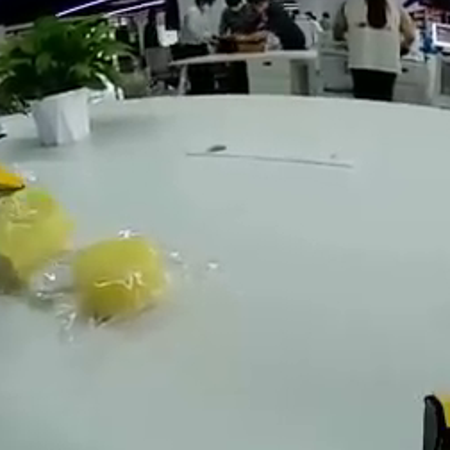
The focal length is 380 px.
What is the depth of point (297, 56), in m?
2.88
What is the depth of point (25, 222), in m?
0.37
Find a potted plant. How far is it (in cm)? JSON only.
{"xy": [45, 70], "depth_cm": 73.2}
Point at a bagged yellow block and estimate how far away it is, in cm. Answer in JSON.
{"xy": [116, 272], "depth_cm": 30.2}
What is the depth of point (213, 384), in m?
0.24
